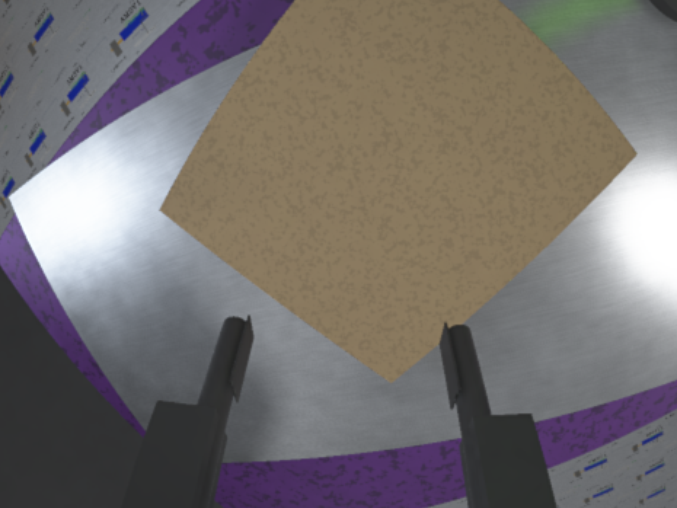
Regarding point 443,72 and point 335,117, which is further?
point 335,117

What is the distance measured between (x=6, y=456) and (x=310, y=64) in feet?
1.716

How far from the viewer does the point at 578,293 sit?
0.285 meters

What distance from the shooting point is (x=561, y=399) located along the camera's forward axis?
1.077 feet

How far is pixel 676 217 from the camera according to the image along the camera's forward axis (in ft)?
0.806

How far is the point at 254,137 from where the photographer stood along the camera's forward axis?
248 mm

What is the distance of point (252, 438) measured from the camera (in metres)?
0.406

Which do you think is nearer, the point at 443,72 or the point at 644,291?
the point at 443,72

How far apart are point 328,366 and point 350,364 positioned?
0.064ft

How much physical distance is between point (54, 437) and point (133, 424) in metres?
0.117

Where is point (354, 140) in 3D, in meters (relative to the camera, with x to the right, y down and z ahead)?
(0.009, -0.068, 0.240)

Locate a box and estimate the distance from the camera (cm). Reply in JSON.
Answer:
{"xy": [393, 152], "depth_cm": 24.0}

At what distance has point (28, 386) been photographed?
407 millimetres

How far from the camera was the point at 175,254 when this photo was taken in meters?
0.326

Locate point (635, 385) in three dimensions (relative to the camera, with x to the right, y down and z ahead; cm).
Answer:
(28.8, 12.3, 31.0)

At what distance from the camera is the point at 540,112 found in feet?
0.704

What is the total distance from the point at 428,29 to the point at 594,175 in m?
0.136

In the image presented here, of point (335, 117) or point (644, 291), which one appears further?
point (644, 291)
